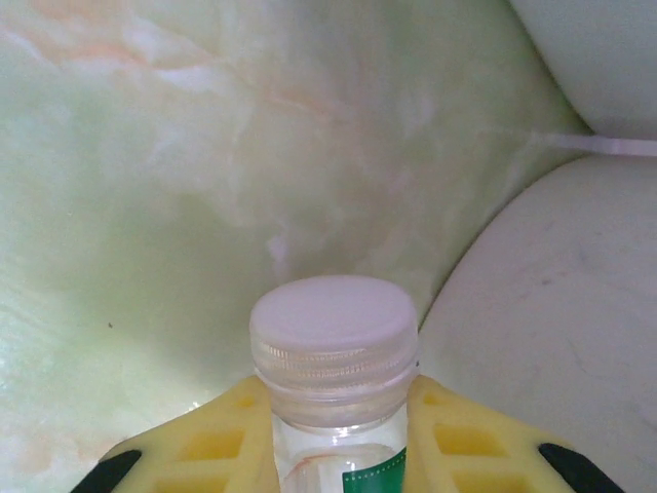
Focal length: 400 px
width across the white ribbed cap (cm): 3.7
